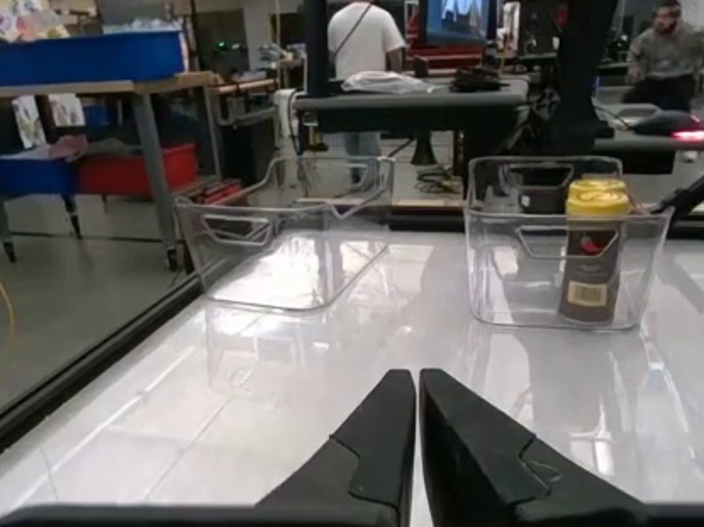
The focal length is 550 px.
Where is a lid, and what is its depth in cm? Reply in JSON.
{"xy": [592, 202], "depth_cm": 45.2}
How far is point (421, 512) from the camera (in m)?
0.301
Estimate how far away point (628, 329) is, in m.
0.482
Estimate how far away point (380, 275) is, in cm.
62.4
